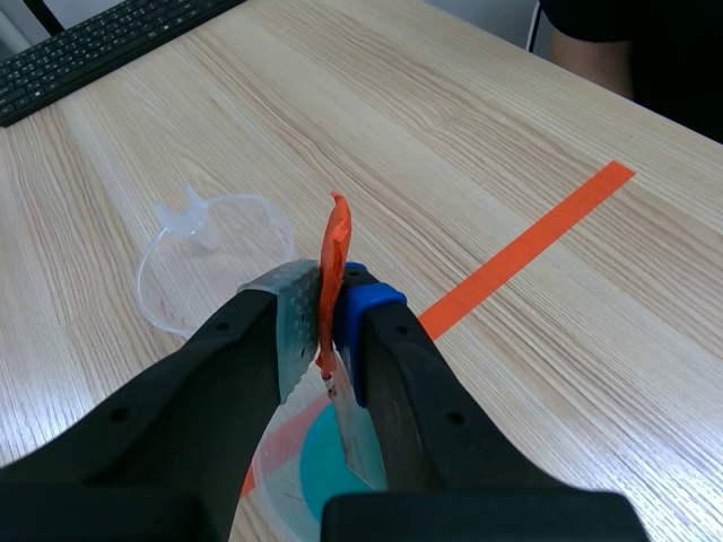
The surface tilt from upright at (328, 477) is 88 deg.
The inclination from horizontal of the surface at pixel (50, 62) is 4 deg.
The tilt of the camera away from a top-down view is 32 deg.
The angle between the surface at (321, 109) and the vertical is 90 deg.
